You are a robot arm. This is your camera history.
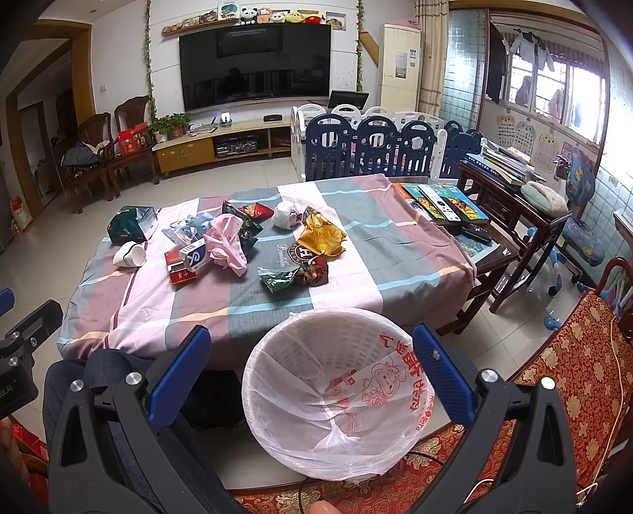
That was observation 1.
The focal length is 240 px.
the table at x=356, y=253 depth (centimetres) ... 55
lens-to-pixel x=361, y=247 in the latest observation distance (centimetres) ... 56
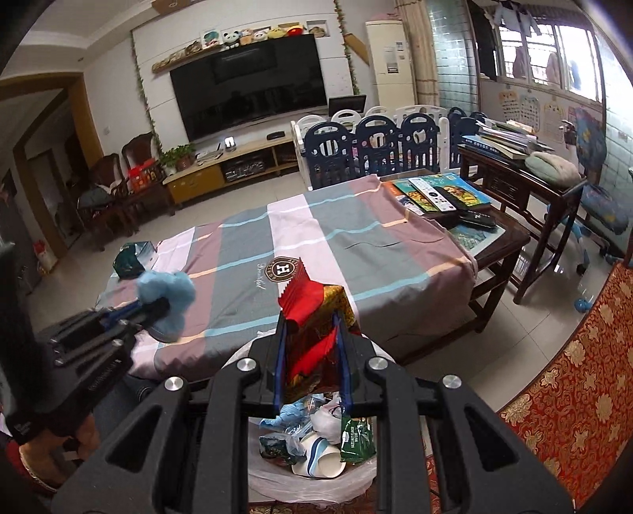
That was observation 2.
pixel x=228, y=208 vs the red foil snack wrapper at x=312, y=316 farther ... pixel x=228, y=208
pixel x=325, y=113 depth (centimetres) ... 256
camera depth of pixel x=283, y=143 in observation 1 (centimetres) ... 239
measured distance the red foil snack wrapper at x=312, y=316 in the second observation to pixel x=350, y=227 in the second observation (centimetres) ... 52
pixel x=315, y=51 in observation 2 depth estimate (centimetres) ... 205
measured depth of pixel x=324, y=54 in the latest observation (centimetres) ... 211
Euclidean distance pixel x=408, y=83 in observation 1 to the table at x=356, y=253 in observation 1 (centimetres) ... 269
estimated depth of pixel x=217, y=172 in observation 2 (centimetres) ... 229
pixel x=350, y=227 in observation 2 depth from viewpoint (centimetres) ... 61
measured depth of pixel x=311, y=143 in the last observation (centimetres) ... 158
